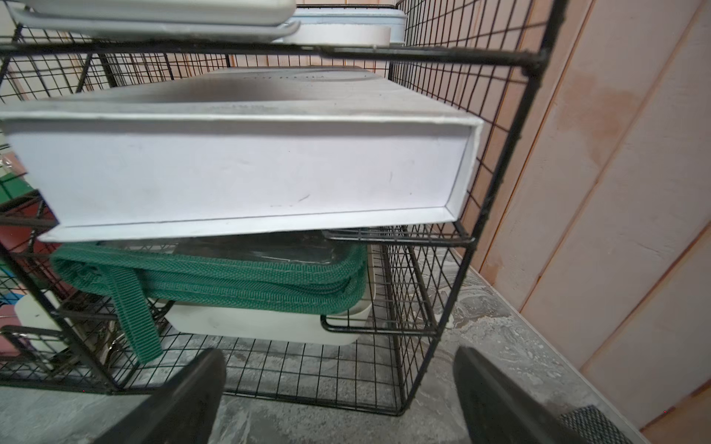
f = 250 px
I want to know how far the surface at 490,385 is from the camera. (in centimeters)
The depth is 7 cm.

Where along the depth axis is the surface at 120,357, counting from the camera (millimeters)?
Maybe 205 mm.

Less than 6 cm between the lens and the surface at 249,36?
no

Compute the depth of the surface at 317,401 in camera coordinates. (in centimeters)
Roughly 19 cm from the viewpoint.

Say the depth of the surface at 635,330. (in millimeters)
Its depth is about 215 mm.

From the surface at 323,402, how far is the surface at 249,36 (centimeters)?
Close to 22 cm.

